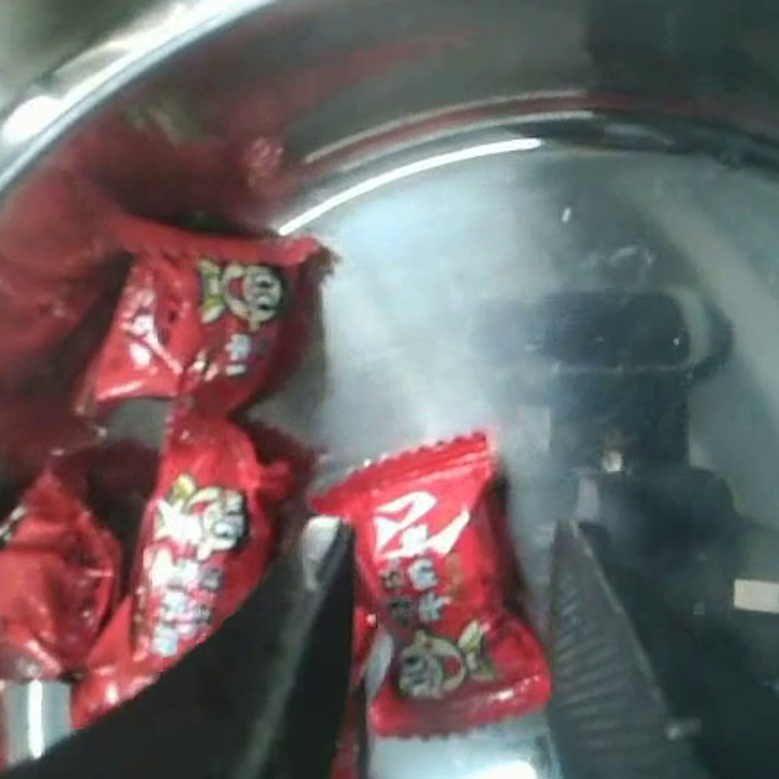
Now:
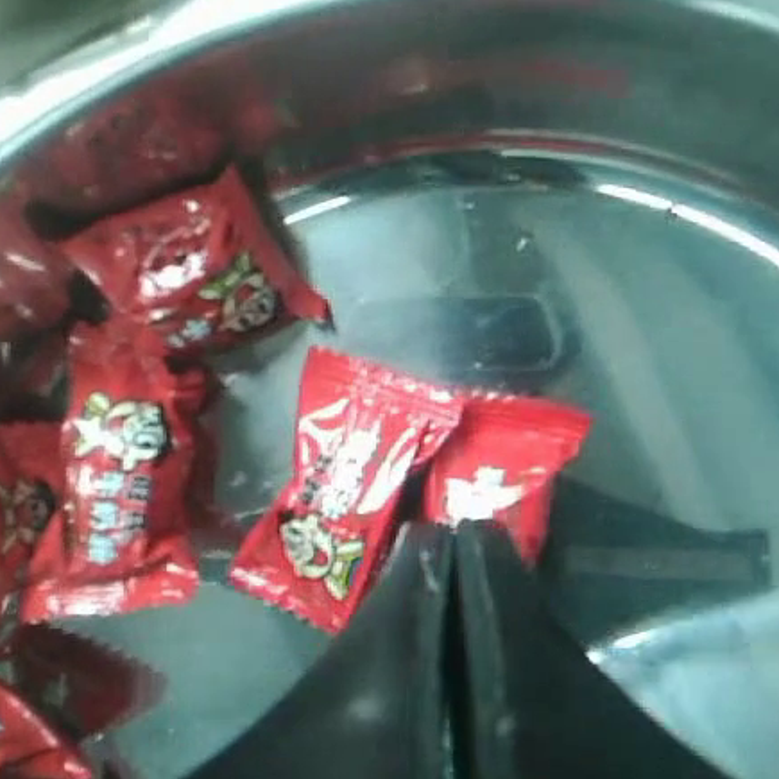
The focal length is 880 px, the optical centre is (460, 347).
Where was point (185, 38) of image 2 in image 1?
[194, 21]
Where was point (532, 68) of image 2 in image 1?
[564, 18]
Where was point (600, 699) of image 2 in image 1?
on the gripper
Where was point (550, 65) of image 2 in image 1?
[583, 11]
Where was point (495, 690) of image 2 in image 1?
on the gripper
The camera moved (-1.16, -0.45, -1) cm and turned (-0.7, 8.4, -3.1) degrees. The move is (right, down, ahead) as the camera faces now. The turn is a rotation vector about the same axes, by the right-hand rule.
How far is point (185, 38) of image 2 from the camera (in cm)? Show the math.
In image 1: (194, 21)
Lens distortion: small
Corrected for the turn = (194, 21) rotated by (0.7, -8.4, 3.1) degrees = (64, -29)
Disparity in x = 64 - 185 = -121 px
Pixels from centre = 64 - 460 = -396 px
Depth = (focal length × move right - pixels from centre × move ahead) / disparity = (880 × (-1.16) - (-396) × (-1)) / (-121) = (-1020.8 - 396) / (-121) = -1416.8 / (-121) = 11.7 cm
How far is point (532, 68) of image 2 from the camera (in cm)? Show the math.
In image 1: (564, 18)
Lens distortion: small
Corrected for the turn = (564, 18) rotated by (0.7, -8.4, 3.1) degrees = (453, 11)
Disparity in x = 453 - 532 = -79 px
Pixels from centre = 453 - 460 = -7 px
Depth = (focal length × move right - pixels from centre × move ahead) / disparity = (880 × (-1.16) - (-7) × (-1)) / (-79) = (-1020.8 - 7) / (-79) = -1027.8 / (-79) = 13.0 cm
